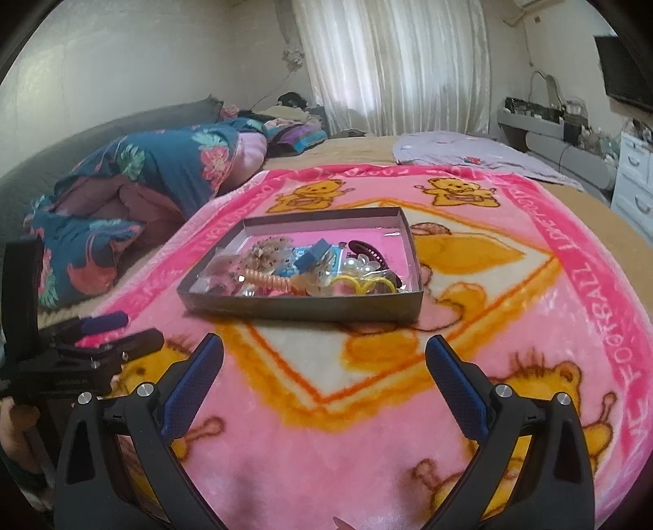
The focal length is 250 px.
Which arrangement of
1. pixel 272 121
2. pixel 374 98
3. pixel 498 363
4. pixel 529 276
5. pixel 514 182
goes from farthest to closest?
1. pixel 374 98
2. pixel 272 121
3. pixel 514 182
4. pixel 529 276
5. pixel 498 363

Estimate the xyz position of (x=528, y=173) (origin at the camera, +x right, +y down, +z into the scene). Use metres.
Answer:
(0.709, -0.329, 0.604)

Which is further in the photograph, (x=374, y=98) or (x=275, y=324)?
(x=374, y=98)

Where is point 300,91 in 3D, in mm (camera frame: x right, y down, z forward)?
(-260, -2002, 2322)

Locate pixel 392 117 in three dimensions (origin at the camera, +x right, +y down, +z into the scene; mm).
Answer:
(728, -1606, 2259)

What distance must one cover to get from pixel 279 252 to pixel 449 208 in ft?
1.152

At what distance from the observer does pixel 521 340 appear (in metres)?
0.188

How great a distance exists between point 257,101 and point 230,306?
114.11 inches

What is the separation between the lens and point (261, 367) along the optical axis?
0.224 meters

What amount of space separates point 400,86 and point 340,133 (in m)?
0.852

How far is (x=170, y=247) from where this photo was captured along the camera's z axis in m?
0.512

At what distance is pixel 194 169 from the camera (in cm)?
57.3

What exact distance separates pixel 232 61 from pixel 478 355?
10.768 feet

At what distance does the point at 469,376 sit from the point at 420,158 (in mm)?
838

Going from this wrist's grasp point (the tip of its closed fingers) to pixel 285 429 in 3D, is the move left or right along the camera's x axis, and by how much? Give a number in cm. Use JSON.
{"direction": "left", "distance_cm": 3.1}

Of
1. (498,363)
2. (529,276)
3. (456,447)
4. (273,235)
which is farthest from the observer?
(273,235)

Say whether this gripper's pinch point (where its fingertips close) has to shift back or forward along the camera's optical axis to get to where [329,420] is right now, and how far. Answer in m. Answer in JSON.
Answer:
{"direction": "forward", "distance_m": 0.041}

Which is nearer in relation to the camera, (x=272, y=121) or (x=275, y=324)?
(x=275, y=324)

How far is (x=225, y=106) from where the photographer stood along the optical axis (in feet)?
5.983

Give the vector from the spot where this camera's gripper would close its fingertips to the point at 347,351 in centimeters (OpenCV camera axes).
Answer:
(2.2, 4.4, 10.1)

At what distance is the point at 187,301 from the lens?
29.5 centimetres

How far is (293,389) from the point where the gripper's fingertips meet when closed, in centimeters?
10.2

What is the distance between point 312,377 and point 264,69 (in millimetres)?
3199

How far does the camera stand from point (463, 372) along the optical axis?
0.077 metres

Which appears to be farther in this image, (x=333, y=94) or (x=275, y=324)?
(x=333, y=94)

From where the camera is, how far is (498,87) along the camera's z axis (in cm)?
171.4

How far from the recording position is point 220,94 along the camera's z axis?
1.948 metres
